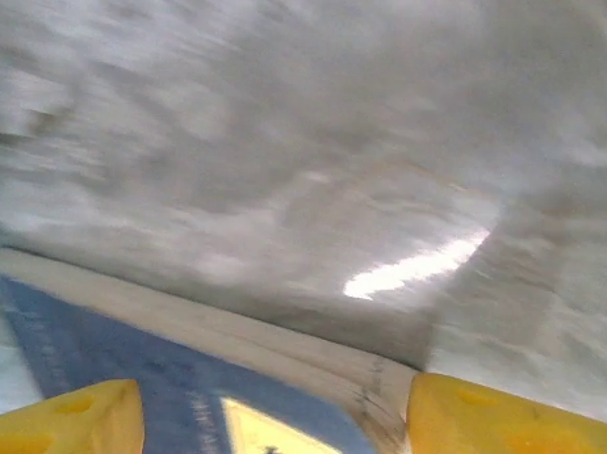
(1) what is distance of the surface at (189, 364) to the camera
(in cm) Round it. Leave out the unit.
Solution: 12
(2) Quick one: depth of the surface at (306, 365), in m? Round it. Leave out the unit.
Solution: 0.11
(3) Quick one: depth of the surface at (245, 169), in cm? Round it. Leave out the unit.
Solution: 10
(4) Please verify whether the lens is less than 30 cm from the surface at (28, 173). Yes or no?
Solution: yes
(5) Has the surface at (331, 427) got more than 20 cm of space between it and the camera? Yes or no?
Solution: no
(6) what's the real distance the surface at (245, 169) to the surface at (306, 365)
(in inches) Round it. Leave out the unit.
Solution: 2
